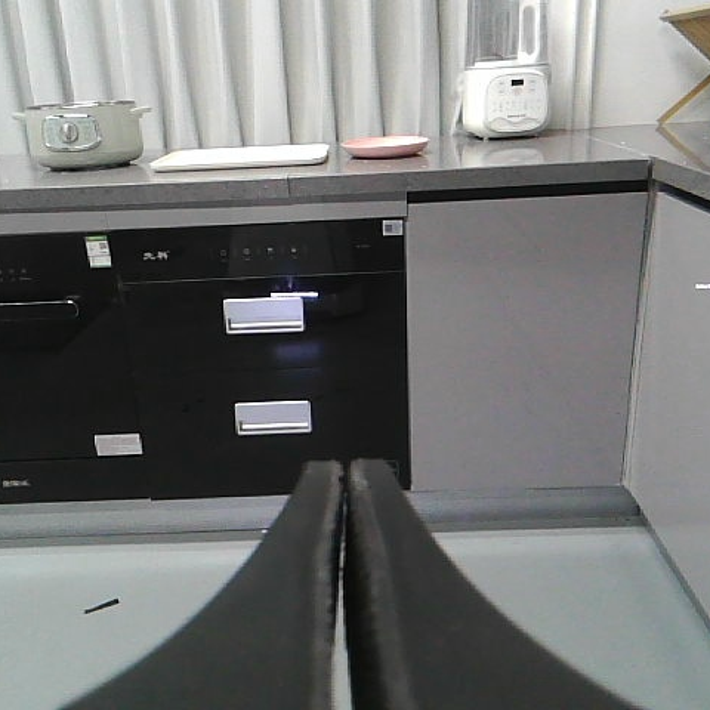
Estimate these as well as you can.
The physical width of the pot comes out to 0.14 meters.
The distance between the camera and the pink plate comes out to 1.56 meters.
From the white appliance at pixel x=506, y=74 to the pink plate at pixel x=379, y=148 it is 0.41 meters.
